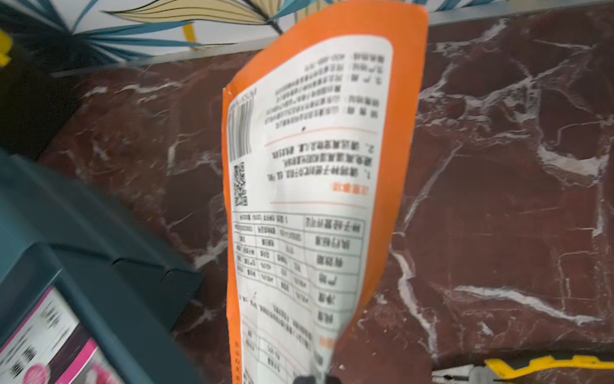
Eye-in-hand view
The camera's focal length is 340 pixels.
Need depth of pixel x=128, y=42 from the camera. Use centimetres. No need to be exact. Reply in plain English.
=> It's about 60 cm away.
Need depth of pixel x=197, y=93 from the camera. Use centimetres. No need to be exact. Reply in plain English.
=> It's about 54 cm away.
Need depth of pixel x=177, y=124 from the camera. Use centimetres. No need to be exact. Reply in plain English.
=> It's about 54 cm away.
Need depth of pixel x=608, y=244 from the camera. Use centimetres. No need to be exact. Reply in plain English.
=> It's about 34 cm away.
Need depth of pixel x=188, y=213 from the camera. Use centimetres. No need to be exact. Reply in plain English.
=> It's about 48 cm away.
